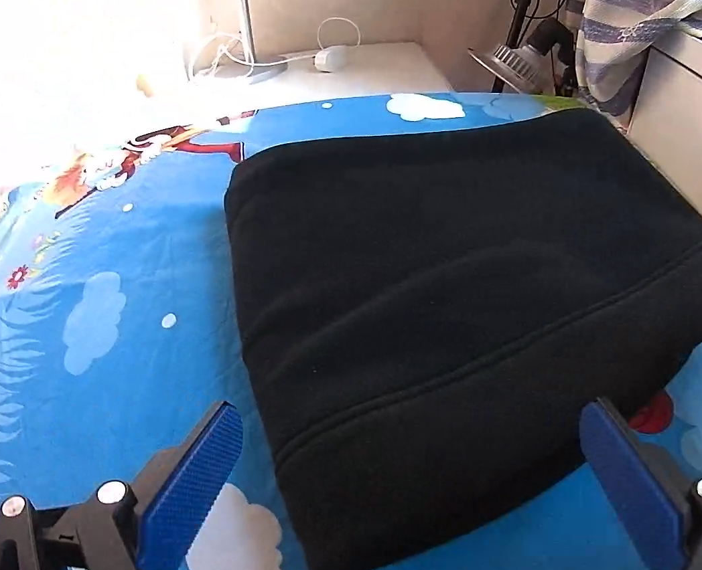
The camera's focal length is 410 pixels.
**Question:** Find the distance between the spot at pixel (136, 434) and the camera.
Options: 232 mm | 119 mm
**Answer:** 232 mm

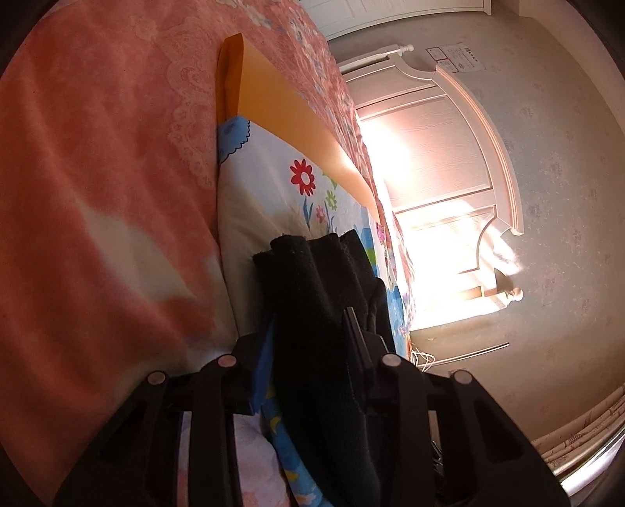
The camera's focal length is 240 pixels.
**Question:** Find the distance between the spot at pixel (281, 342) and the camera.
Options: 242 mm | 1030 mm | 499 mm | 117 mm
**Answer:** 117 mm

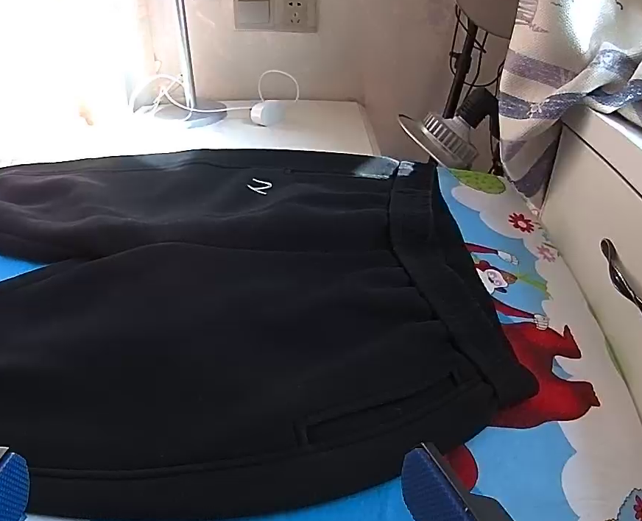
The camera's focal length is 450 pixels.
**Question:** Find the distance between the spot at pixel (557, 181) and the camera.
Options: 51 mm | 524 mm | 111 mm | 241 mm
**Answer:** 524 mm

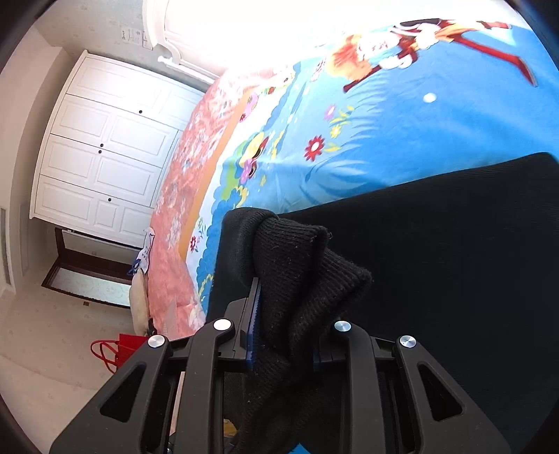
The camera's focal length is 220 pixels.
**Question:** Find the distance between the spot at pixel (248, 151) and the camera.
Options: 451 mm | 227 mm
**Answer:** 451 mm

